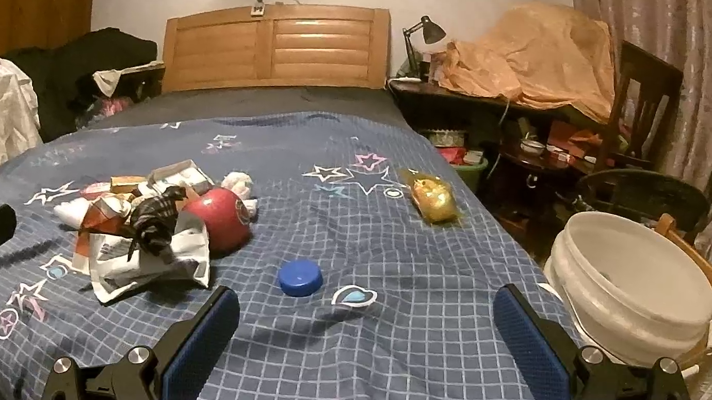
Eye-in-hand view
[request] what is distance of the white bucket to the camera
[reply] Somewhere near 202 millimetres.
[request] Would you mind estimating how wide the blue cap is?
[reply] Roughly 41 millimetres.
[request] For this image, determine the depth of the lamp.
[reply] 1505 millimetres from the camera.
